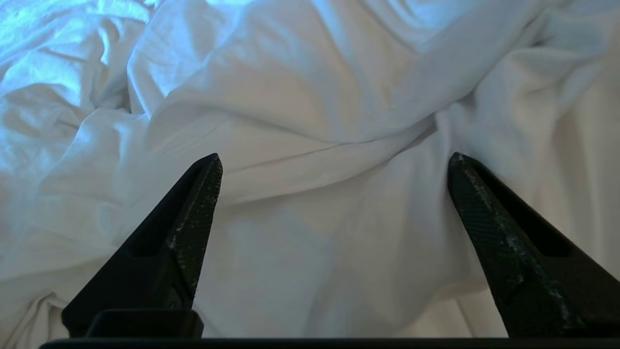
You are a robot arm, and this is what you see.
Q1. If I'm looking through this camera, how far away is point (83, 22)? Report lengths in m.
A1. Approximately 0.262 meters.

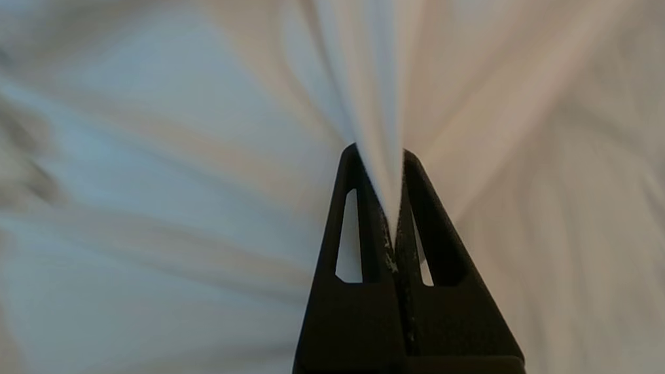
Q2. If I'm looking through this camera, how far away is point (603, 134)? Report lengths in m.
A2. Approximately 0.250 meters.

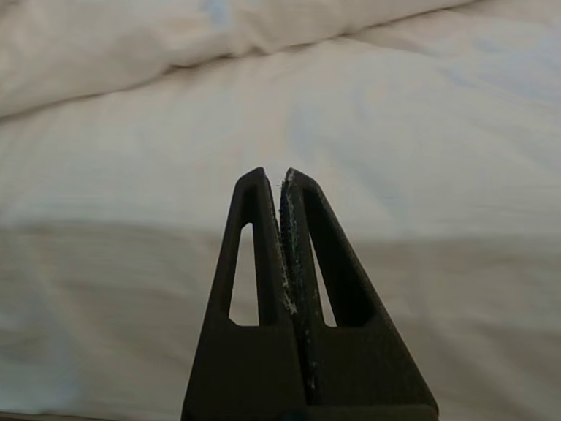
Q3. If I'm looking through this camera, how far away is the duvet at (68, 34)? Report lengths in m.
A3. Approximately 0.382 meters.

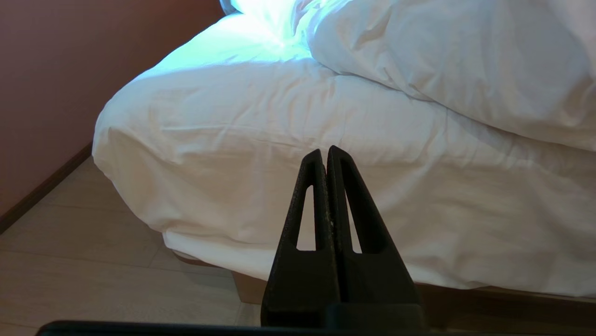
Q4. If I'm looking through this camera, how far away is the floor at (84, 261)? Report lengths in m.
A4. Approximately 0.934 meters.

